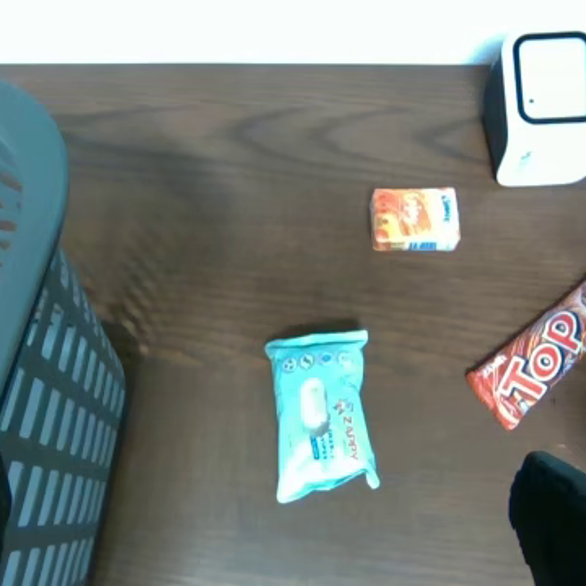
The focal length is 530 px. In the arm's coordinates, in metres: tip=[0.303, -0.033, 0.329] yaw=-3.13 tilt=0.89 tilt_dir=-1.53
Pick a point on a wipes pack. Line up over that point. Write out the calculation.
Wipes pack: at (326, 456)
Spot straight below the gripper: (268, 526)
Error right in the picture ≈ 0.044 m
Error up in the picture ≈ 0.048 m
Picture right, in the arm's axes = (cos(yaw), sin(yaw)) = (cos(-3.13), sin(-3.13)) = (-1.000, -0.012)
Picture up, in the arm's axes = (-sin(yaw), cos(yaw)) = (0.012, -1.000)
Move = error right × picture right + error up × picture up = 0.044 × (-1.000, -0.012) + 0.048 × (0.012, -1.000) = (-0.043, -0.049) m
New position = tip + move = (0.303, -0.033) + (-0.043, -0.049) = (0.260, -0.082) m
Distance to move = √((-0.043)² + (-0.049)²) = 0.065 m
Already lined up (within 0.02 m)? 0.065 ≥ 0.02, so no
